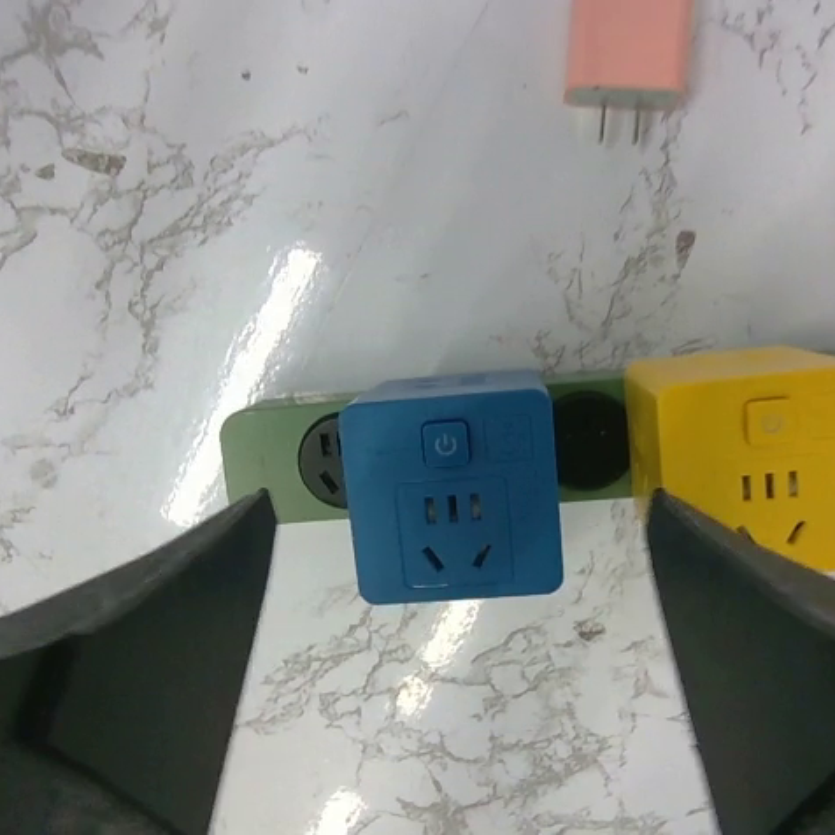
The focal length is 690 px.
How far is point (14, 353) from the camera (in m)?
0.290
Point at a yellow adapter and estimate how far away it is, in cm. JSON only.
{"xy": [762, 453], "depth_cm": 18.8}
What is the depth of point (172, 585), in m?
0.099
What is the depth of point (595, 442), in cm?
25.1
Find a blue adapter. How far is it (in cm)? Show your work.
Position in the image: (453, 486)
Opposite edges: (345, 495), (559, 480)
Apparent size = √((559 − 345)² + (495 − 480)²) = 215 px
Physical size ≈ 6.0 cm
Depth = focal length × physical size / apparent size = 690 × 6.0 / 215 = 19.3 cm
